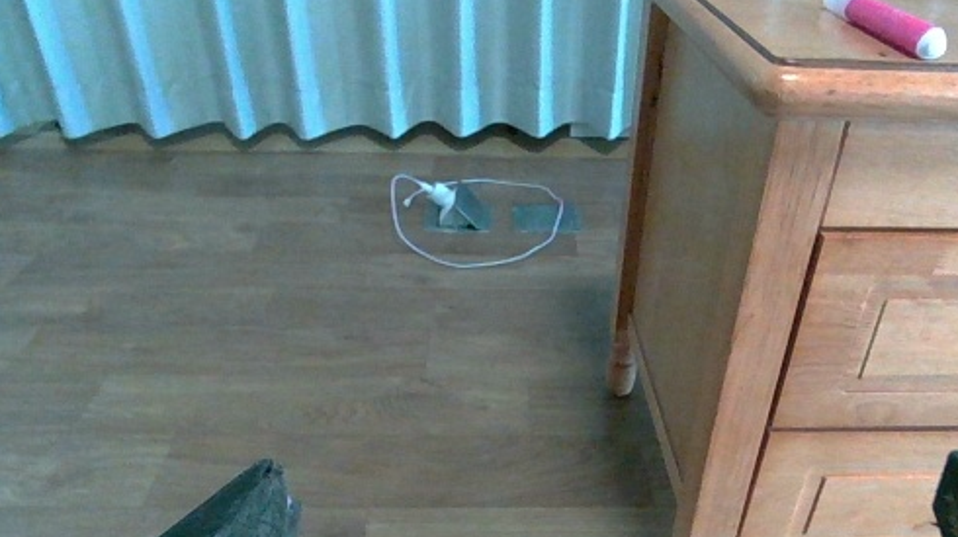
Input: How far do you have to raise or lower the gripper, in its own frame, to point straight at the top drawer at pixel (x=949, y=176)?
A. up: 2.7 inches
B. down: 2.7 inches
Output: B.
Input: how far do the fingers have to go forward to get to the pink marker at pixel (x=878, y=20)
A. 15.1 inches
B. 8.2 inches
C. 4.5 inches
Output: A.
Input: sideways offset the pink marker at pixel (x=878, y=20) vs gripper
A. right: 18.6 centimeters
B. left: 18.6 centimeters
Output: A.
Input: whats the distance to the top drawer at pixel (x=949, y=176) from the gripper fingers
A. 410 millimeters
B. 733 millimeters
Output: A.
